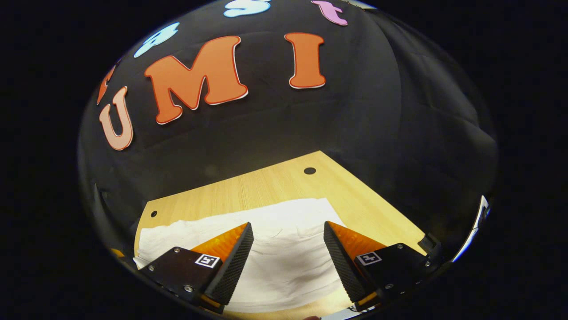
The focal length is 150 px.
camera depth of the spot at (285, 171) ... 25.6 inches
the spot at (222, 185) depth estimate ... 23.8 inches
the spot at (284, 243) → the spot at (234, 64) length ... 25.2 inches
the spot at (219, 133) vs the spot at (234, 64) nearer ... The spot at (234, 64)
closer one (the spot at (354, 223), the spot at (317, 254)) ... The spot at (317, 254)
